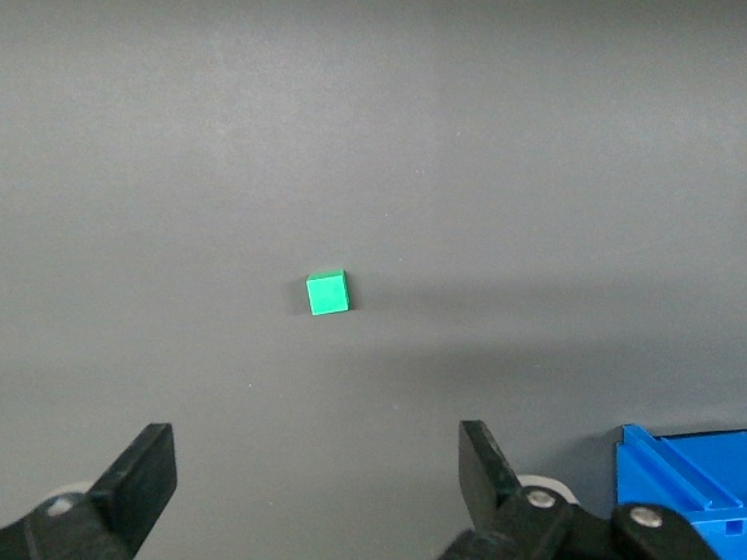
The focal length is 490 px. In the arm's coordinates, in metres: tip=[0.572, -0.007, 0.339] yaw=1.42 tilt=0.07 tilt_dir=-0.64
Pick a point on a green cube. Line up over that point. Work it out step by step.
Green cube: pixel (327, 289)
Spot straight below the gripper: (350, 281)
Offset right in the picture ≈ -0.023 m
Offset up in the picture ≈ -0.004 m
Picture right, in the arm's axes = (cos(yaw), sin(yaw)) = (cos(1.42), sin(1.42)) = (0.150, 0.989)
Picture up, in the arm's axes = (-sin(yaw), cos(yaw)) = (-0.989, 0.150)
Move = offset right * picture right + offset up * picture up = -0.023 * (0.150, 0.989) + (-0.004) * (-0.989, 0.150) = (0.001, -0.023) m
Goal = tip + move = (0.572, -0.007) + (0.001, -0.023) = (0.573, -0.030) m
Distance to move = sqrt(0.001^2 + (-0.023)^2) = 0.023 m
Lined up before moving (within 0.02 m)? 0.023 >= 0.02, so no
